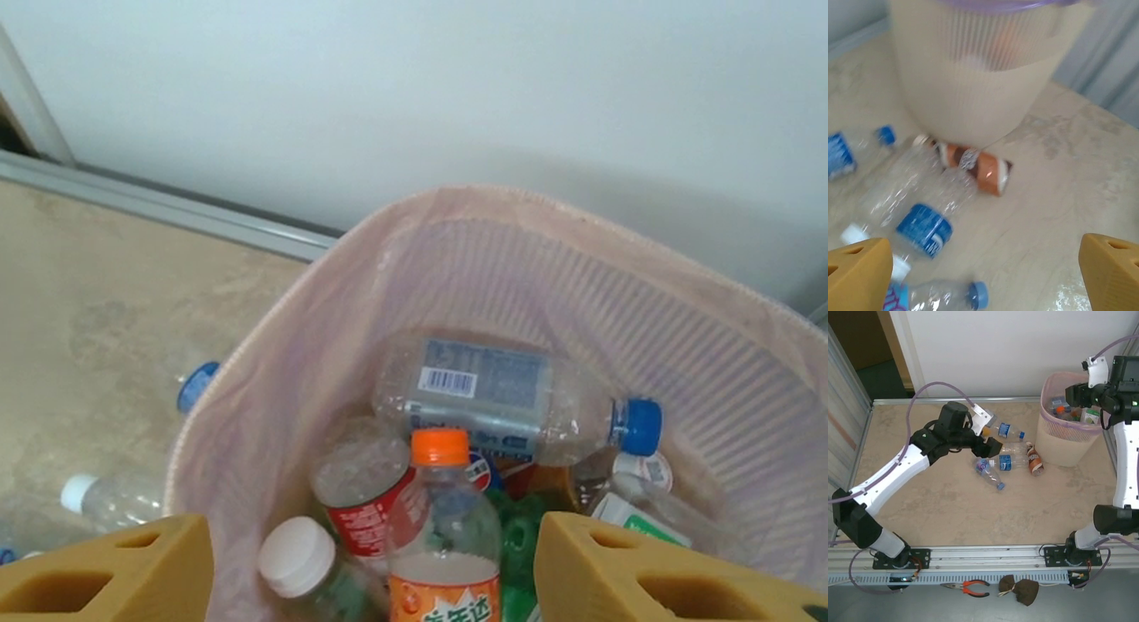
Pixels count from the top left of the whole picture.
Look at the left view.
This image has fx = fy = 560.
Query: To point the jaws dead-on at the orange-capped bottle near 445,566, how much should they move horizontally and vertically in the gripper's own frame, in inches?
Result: 1.4 in to the right and 5.9 in down
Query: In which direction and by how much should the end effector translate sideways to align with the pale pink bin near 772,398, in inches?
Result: 7.4 in to the right
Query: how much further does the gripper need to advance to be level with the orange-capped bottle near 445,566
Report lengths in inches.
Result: 4.9 in
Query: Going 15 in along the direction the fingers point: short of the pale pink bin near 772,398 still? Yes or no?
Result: No
